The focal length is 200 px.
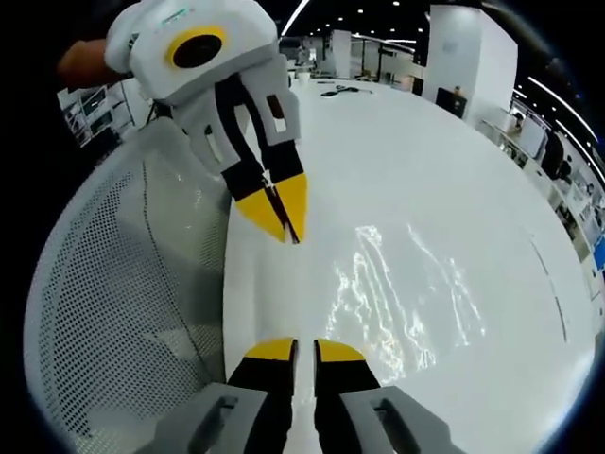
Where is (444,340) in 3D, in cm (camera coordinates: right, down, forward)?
(13.9, 9.5, 14.2)

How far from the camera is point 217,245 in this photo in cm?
22.6

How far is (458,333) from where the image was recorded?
143 millimetres

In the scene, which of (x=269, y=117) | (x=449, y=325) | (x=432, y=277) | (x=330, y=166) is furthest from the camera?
(x=330, y=166)

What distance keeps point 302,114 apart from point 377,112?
0.270 metres

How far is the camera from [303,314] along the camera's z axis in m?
0.168

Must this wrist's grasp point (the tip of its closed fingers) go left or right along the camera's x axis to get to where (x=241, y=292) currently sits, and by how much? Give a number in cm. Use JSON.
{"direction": "left", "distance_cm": 7.1}

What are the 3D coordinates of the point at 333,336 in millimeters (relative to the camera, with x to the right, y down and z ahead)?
(25, 80, 155)

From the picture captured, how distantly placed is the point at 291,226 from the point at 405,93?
1530mm

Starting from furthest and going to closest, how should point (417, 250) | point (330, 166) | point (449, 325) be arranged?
point (330, 166) → point (417, 250) → point (449, 325)

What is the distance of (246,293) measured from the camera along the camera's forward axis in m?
0.179

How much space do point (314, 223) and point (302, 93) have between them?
2.594 ft

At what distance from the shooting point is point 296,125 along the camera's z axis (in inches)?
4.13

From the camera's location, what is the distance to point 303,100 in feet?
1.949

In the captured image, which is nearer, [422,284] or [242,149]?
[242,149]

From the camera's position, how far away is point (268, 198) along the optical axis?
13.1cm

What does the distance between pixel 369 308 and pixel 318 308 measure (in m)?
0.047

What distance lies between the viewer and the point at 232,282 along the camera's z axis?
0.611 feet

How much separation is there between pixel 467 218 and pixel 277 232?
0.979ft

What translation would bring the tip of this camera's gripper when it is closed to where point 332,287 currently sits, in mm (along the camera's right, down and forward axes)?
(16, -14, 56)

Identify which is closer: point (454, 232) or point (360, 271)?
point (360, 271)

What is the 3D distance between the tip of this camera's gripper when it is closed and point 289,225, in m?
0.074

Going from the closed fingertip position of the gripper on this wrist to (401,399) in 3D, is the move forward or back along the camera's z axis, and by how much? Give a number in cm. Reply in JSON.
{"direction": "back", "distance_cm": 8.6}

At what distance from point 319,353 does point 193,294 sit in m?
0.150

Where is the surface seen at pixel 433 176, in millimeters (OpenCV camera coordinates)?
(243, -125, 300)

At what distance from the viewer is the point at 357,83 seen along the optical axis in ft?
3.293
